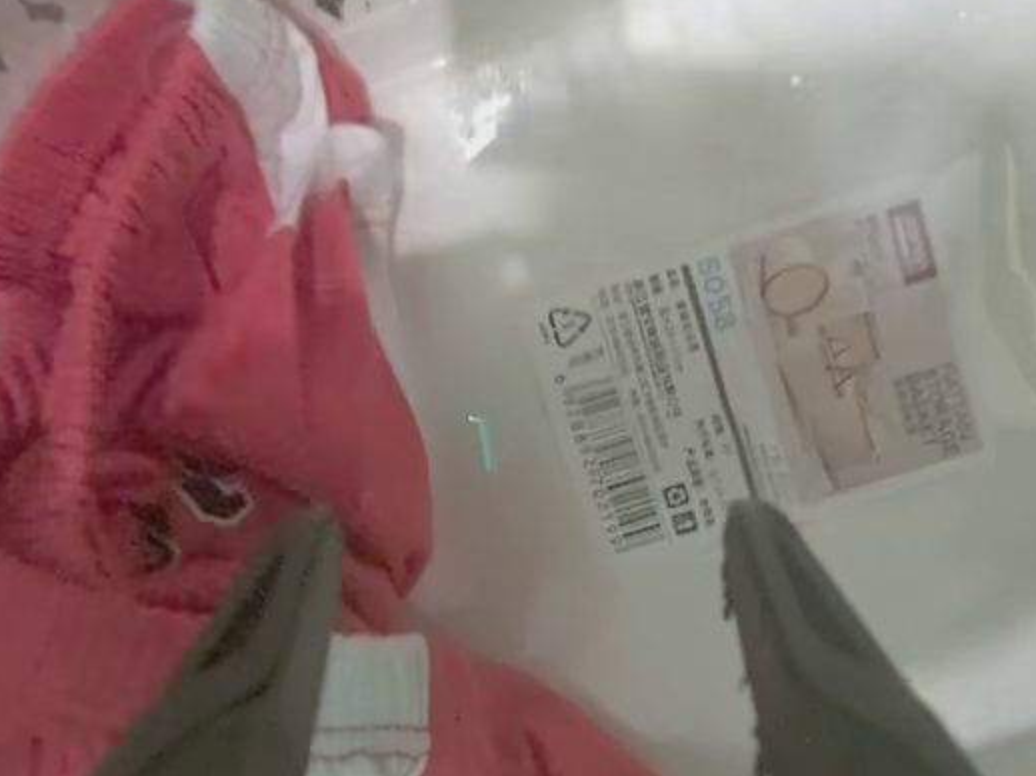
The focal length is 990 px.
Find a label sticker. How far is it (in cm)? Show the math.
Position in the image: (749, 369)
Endpoints: (560, 440), (950, 316)
Size in pixels = √((950 - 560)² + (440 - 316)²) = 409 px
Physical size ≈ 9.0 cm
Distance = focal length × physical size / size in pixels = 990 × 9.0 / 409 = 21.8 cm
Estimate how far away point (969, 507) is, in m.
0.219
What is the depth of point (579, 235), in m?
0.216
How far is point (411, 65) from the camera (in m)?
0.201
